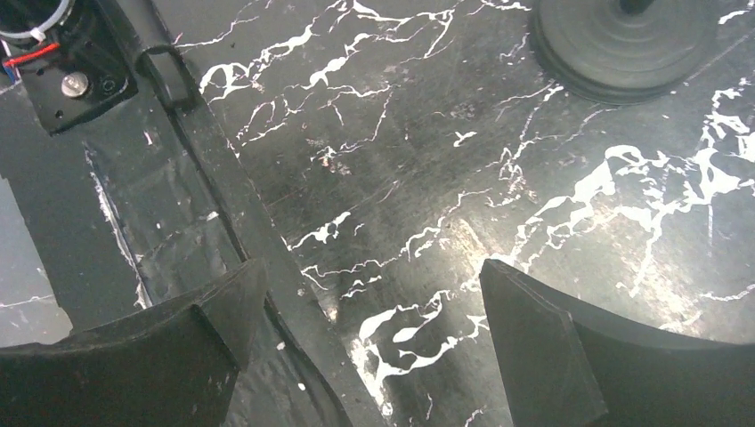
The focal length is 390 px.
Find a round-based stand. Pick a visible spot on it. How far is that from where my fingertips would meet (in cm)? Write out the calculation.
Where the fingertips would meet: at (373, 266), depth ≈ 14.9 cm
Round-based stand: at (620, 48), depth ≈ 24.0 cm
Ahead = object depth - fingertip depth = 24.0 - 14.9 = 9.1 cm
Right of the fingertips ≈ 15.4 cm
Down from the fingertips ≈ -12.5 cm
Distance = sqrt(ahead^2 + right^2 + down^2) = sqrt(9.1^2 + 15.4^2 + (-12.5)^2) = 21.8 cm
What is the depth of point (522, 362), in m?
0.107
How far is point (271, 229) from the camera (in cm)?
24.9
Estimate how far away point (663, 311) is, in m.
0.216
